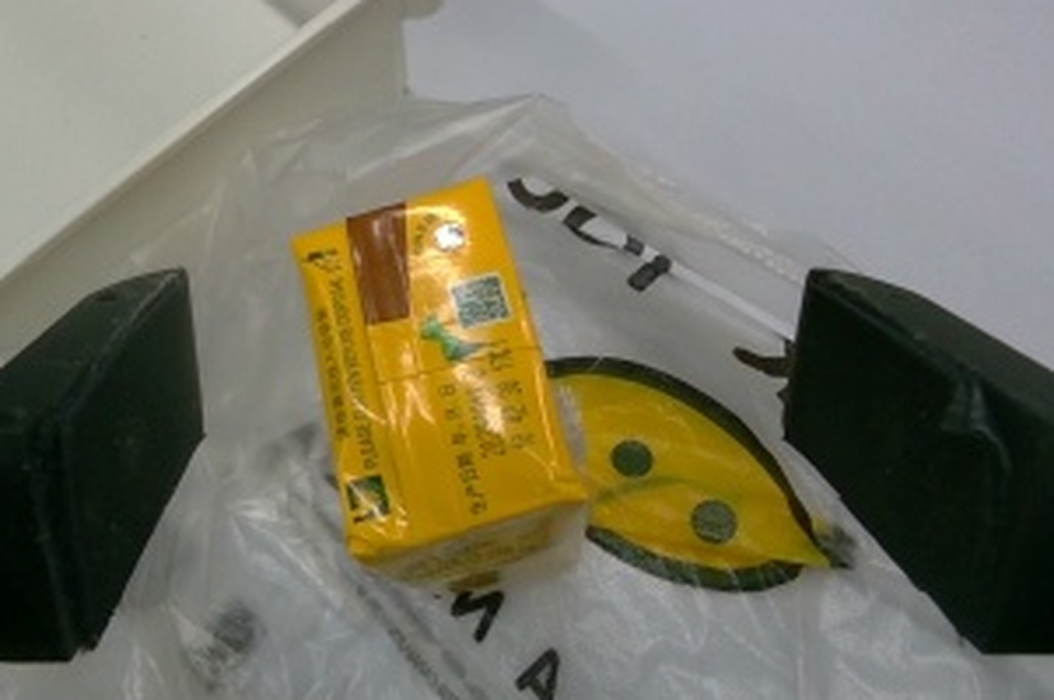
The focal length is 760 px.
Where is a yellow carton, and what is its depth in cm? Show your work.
Position in the image: (460, 477)
Edges: (332, 424), (542, 359)
Size in the image = √((542 − 332)² + (424 − 359)²) = 220 px
True size ≈ 3.8 cm
Depth = focal length × true size ÷ size in the image = 760 × 3.8 ÷ 220 = 13.1 cm
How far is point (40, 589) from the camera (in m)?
0.065
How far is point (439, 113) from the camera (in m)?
0.182
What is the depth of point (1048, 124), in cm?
25.3
